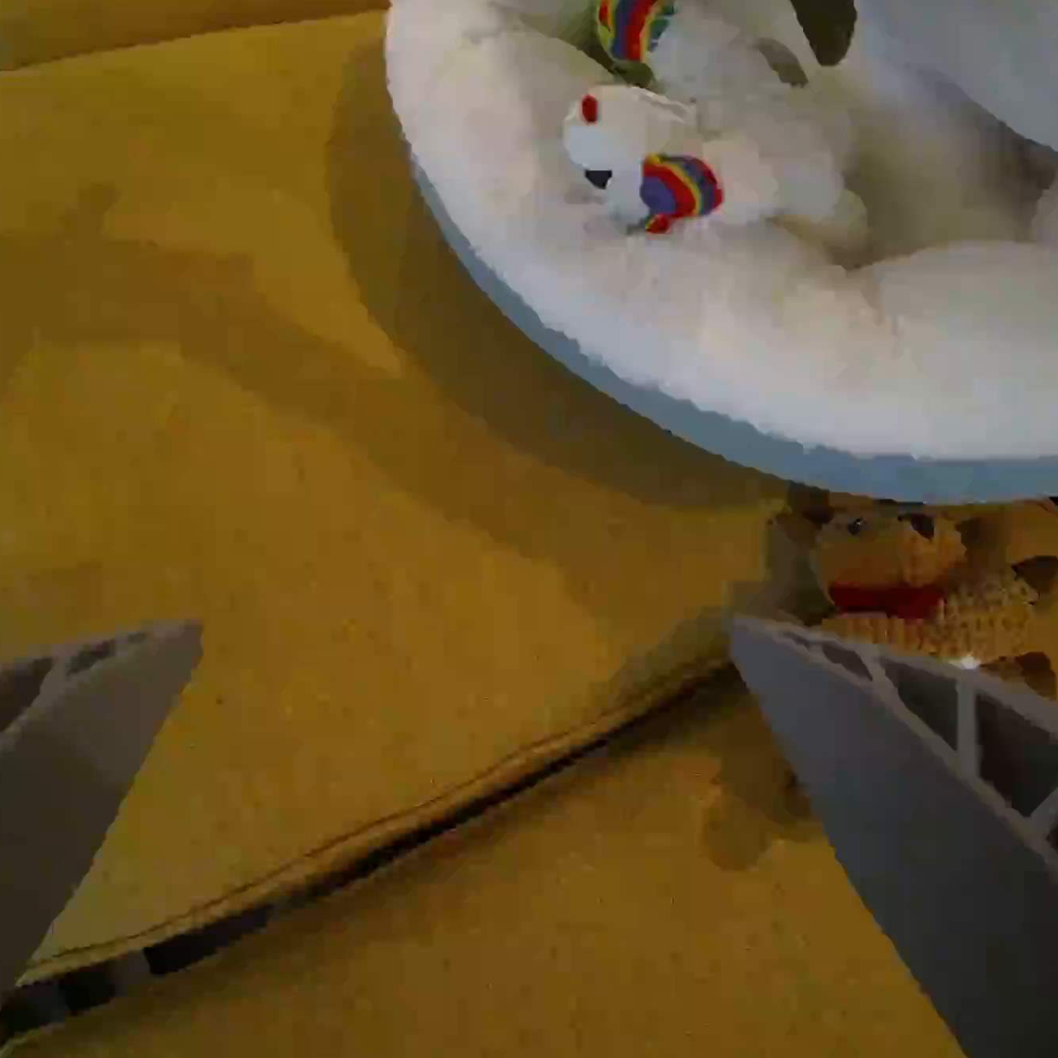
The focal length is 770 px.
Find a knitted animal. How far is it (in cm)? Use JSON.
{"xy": [912, 578], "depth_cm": 34.1}
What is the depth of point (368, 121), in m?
0.514
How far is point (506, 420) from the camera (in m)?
0.406
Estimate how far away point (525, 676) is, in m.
0.357
